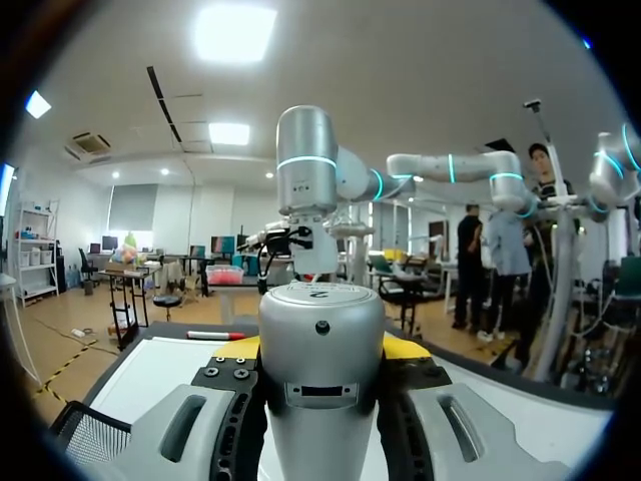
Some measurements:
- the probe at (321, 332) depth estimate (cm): 7
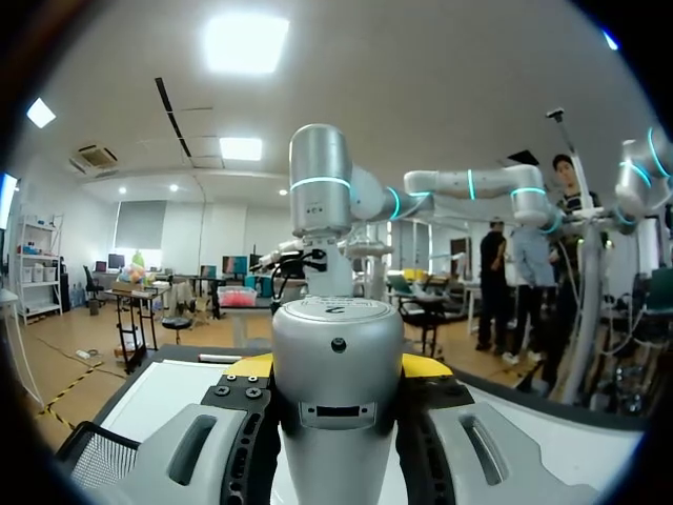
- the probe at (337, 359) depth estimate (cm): 7
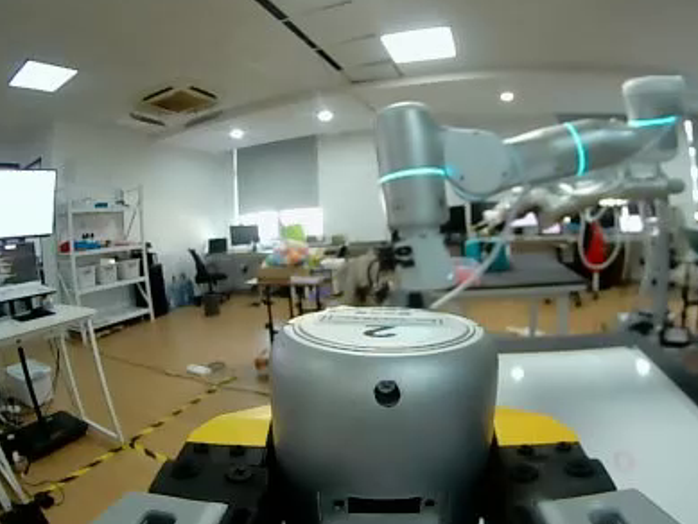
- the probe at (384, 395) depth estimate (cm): 7
